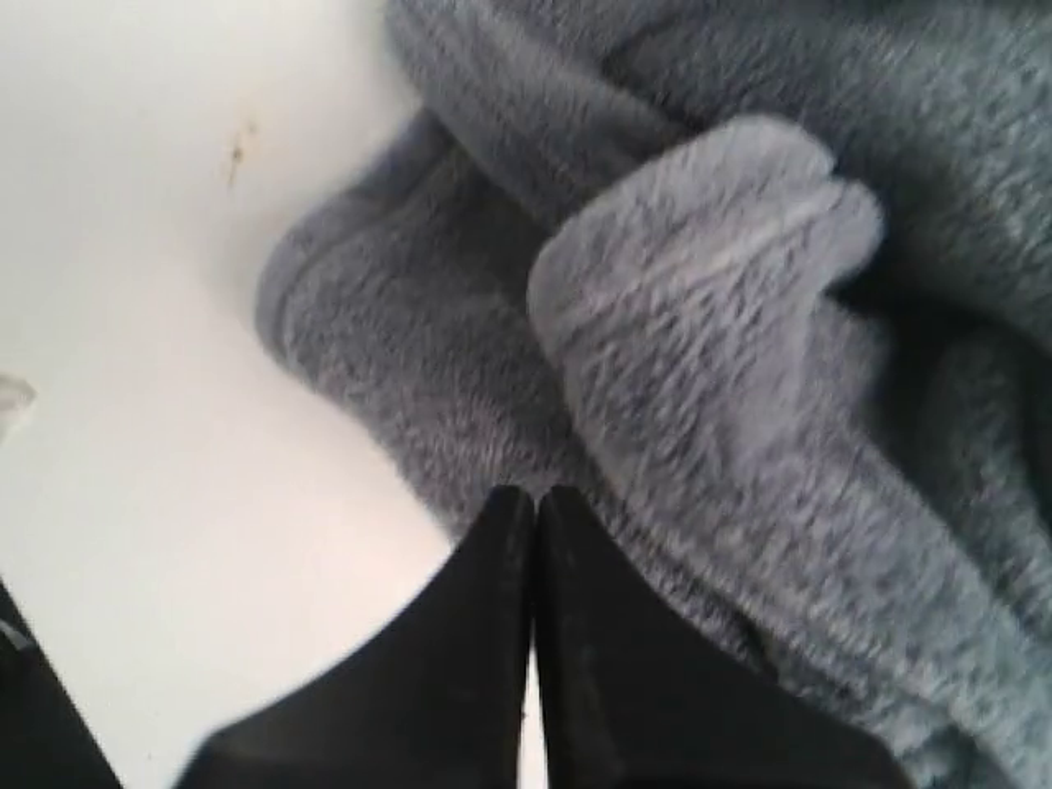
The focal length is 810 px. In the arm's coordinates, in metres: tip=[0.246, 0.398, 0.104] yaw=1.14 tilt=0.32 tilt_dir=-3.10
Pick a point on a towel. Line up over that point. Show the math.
Towel: at (740, 329)
Where the gripper would land: (581, 451)
Error right in the image ≈ 0.029 m
Error up in the image ≈ 0.039 m
Image right, in the arm's axes = (cos(yaw), sin(yaw)) = (cos(1.14), sin(1.14)) = (0.418, 0.909)
Image up, in the arm's axes = (-sin(yaw), cos(yaw)) = (-0.909, 0.418)
Move = error right × image right + error up × image up = 0.029 × (0.418, 0.909) + 0.039 × (-0.909, 0.418) = (-0.023, 0.043) m
Goal = tip + move = (0.246, 0.398) + (-0.023, 0.043) = (0.223, 0.441) m
Distance to move = √((-0.023)² + 0.043²) = 0.049 m
Lined up already (within 0.02 m)? 0.049 ≥ 0.02, so no
